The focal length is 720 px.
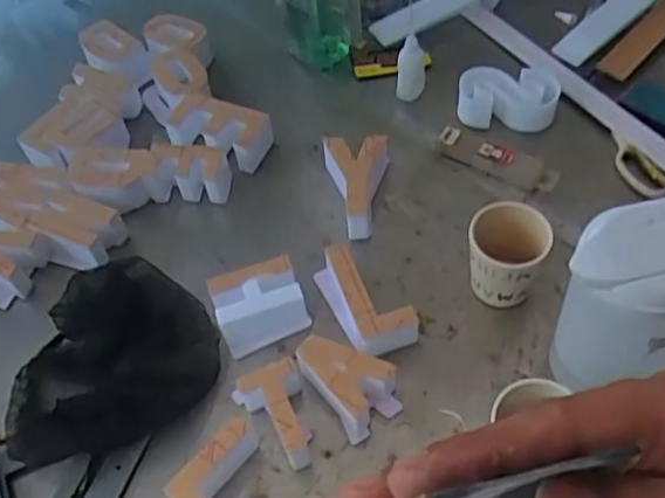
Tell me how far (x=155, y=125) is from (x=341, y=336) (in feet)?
1.329

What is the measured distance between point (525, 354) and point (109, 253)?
45.8 centimetres

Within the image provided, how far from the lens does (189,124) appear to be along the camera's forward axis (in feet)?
2.789

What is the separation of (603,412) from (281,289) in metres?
0.524

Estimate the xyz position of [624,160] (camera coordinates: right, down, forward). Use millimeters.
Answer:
(326, -99, 792)

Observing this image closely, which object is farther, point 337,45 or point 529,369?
point 337,45

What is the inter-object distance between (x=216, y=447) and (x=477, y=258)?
0.932 ft

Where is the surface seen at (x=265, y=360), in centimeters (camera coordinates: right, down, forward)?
(-6.5, 10.9, 69.9)

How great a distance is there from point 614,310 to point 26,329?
22.83 inches

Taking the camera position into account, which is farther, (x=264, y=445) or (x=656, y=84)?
(x=656, y=84)

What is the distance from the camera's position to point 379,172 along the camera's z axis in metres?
0.816

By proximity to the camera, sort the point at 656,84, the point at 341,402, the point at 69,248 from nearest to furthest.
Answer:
the point at 341,402
the point at 69,248
the point at 656,84

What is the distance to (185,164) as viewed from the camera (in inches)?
31.86

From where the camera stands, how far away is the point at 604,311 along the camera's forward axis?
0.521 m

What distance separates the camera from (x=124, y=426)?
25.73 inches

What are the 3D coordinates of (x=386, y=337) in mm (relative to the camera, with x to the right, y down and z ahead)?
(50, 82, 662)

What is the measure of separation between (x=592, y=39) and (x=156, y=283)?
587 millimetres

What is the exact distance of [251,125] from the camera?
0.843m

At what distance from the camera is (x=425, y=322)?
70.3cm

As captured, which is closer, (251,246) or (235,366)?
(235,366)

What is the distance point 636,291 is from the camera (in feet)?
1.624

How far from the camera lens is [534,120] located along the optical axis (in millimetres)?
830

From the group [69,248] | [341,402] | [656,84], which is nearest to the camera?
[341,402]
